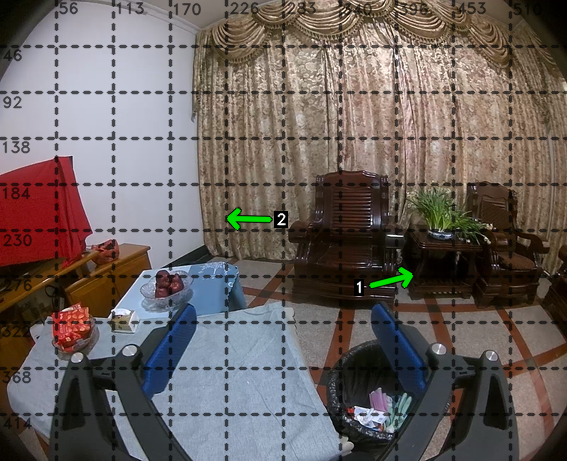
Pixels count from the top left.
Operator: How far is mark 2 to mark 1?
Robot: 2.1 m
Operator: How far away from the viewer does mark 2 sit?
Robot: 2.7 m
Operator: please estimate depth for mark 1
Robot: 1.7 m
